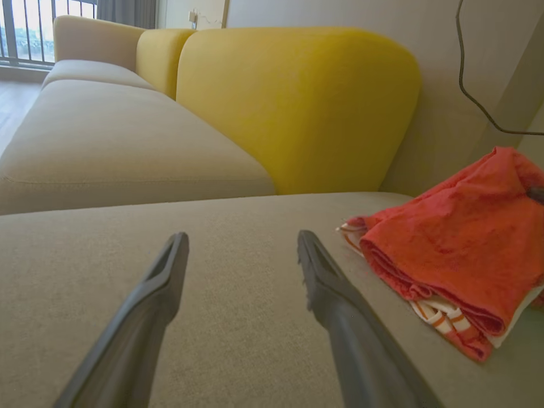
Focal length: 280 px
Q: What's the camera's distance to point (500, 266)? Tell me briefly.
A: Along the camera's viewing axis, point (500, 266) is 27.7 centimeters out.
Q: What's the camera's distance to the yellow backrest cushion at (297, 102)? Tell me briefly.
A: Along the camera's viewing axis, the yellow backrest cushion at (297, 102) is 67.5 centimeters out.
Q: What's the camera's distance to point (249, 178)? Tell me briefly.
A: Along the camera's viewing axis, point (249, 178) is 64.5 centimeters out.
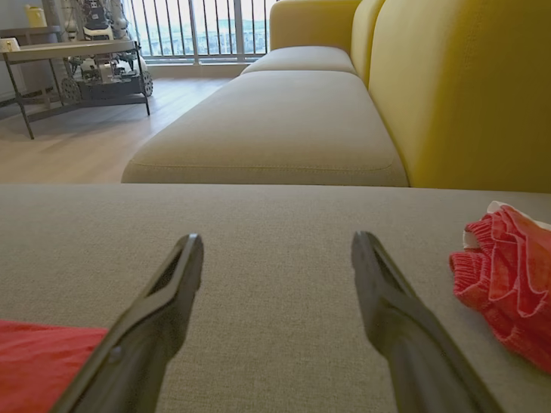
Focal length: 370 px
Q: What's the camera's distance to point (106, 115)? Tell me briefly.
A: Along the camera's viewing axis, point (106, 115) is 253.2 centimeters out.
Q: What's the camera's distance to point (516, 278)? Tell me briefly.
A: Along the camera's viewing axis, point (516, 278) is 24.4 centimeters out.
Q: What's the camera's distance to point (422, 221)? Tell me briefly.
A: Along the camera's viewing axis, point (422, 221) is 39.7 centimeters out.
